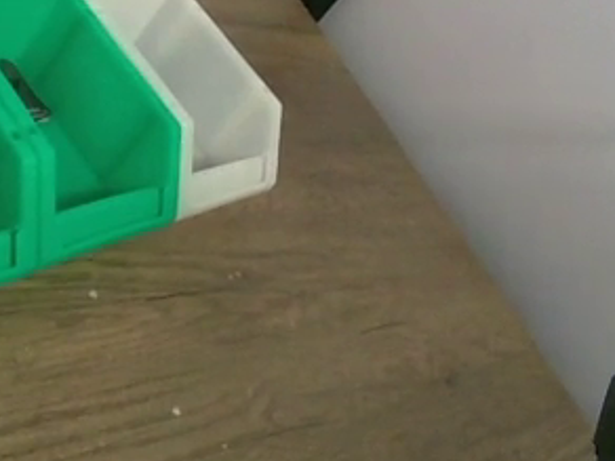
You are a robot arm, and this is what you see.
**Question:** Is the spot at pixel (500,93) more in the foreground than the spot at pixel (386,436)?
**Answer:** No.

**Question:** Along the viewing direction, how far away is the spot at pixel (118,354)? Tell me briefly.
**Answer:** Roughly 48.7 cm from the viewpoint.

**Question:** What's the as-the-crow-flies distance from the spot at pixel (500,93) to the spot at pixel (493,373)? Tell me briefly.
**Answer:** Around 31.0 cm.

**Question:** Depth order question: does the spot at pixel (342,401) come after the spot at pixel (607,142) going away from the camera?
**Answer:** No.

**Question:** Quick one: depth of the spot at pixel (394,438)? Tell me briefly.
**Answer:** Somewhere near 60.3 cm.

**Question:** How far back from the lens is the spot at pixel (493,373)? Answer in a sentence.
**Answer:** The spot at pixel (493,373) sits about 73.8 cm away.

**Question:** how far is it the spot at pixel (394,438) to the spot at pixel (607,142)
Tell me briefly.
**Answer:** About 39.1 cm, straight-line.

